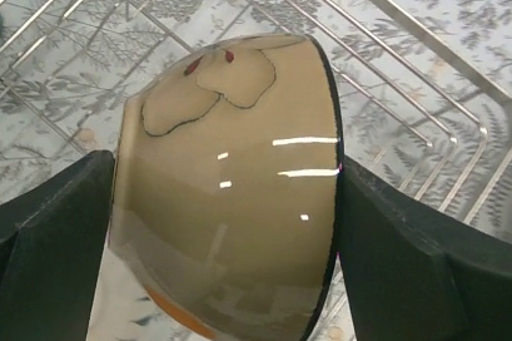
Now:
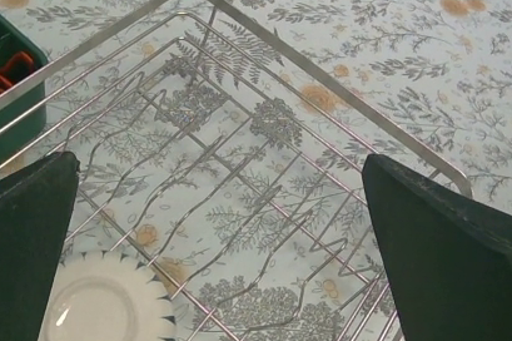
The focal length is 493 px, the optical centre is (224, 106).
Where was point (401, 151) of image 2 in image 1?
[442, 30]
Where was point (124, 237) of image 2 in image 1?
hidden
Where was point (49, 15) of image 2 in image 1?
out of view
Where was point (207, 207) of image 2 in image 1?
hidden
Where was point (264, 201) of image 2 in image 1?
hidden
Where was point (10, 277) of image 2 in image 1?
on the gripper
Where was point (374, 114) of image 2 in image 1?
[404, 17]
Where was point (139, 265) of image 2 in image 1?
hidden
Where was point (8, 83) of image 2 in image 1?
out of view
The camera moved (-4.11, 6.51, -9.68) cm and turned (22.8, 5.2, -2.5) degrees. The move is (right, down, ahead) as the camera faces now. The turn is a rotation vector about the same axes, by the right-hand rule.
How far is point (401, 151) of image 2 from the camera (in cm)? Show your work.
Match in image 1: (442, 30)
Lens distortion: small
With the camera's turn undone = (442, 30) rotated by (-22.8, -5.2, 2.5) degrees = (393, 237)
Shift in y = 237 - 151 = 86 px
Pixels from centre = 237 - 106 = 131 px
Depth = (focal length × move down - pixels from centre × move ahead) / shift = (493 × 6.51 - 131 × (-9.68)) / 86 = (3209.43 - (-1268.08)) / 86 = 4477.51 / 86 = 52.1 cm
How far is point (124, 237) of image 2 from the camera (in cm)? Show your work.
Match in image 1: hidden, so can't triangulate
Estimated depth ≈ 41.6 cm
